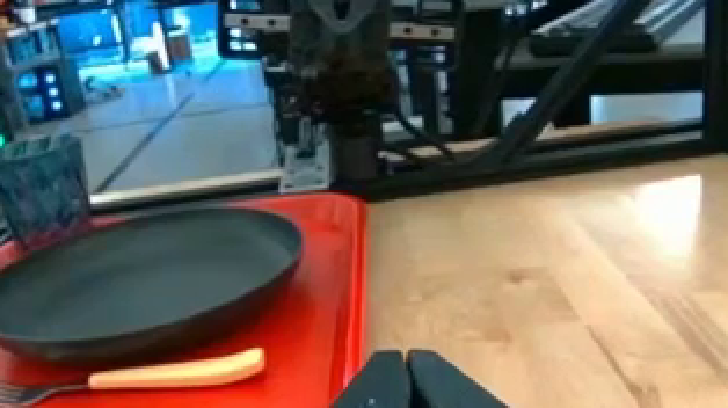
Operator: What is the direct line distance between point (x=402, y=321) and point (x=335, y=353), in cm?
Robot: Looks like 6.0cm.
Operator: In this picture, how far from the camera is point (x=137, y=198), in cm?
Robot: Roughly 83.1cm.
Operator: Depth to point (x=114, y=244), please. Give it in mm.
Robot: That's 643mm.
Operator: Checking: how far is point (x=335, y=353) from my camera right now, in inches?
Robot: 18.8in, roughly.
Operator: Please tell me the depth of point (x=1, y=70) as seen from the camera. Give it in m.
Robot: Depth: 4.756m.
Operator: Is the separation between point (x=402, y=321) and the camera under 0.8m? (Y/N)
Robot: Y.
